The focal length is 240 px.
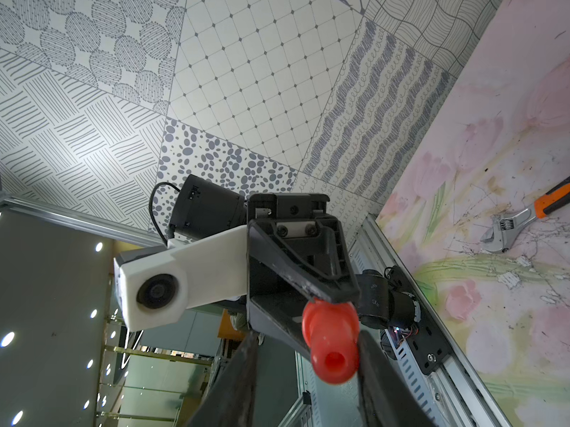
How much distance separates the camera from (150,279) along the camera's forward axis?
143 mm

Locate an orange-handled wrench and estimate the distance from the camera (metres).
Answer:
[557,196], 0.280 metres

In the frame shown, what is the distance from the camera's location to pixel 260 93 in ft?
1.828

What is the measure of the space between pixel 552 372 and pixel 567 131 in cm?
29.1

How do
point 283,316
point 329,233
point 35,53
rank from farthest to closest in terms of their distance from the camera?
point 35,53 → point 329,233 → point 283,316

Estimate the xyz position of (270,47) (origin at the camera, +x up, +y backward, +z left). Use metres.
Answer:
(0.337, -0.516, 0.030)

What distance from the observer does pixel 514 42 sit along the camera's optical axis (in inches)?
15.88

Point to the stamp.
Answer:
(329, 343)

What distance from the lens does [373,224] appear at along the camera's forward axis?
27.06 inches

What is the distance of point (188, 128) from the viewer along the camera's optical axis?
1.927ft

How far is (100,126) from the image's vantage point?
579 millimetres

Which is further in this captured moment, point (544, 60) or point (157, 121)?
point (157, 121)

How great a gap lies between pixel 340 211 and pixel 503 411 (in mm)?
504

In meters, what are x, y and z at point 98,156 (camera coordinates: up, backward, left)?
(0.129, -0.611, 0.447)

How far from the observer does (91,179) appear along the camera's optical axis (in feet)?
2.099

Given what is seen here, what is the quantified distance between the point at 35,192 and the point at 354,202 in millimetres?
836

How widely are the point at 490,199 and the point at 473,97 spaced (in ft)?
0.740

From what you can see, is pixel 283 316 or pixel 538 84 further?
pixel 538 84

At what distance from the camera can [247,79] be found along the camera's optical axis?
1.781 feet
